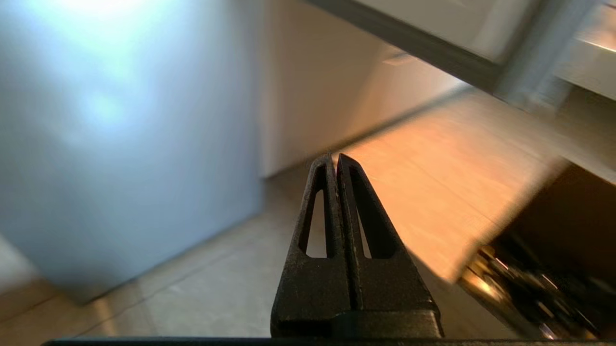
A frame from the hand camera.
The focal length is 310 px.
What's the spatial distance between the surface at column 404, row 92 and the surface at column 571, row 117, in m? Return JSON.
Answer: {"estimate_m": 1.124}
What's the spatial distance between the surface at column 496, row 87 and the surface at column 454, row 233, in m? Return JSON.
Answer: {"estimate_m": 0.967}
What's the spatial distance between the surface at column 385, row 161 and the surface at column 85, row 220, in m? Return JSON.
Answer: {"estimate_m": 1.117}
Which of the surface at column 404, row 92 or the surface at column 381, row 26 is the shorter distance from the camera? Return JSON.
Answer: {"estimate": "surface at column 381, row 26"}
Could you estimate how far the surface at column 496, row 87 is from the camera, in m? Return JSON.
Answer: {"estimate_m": 0.313}
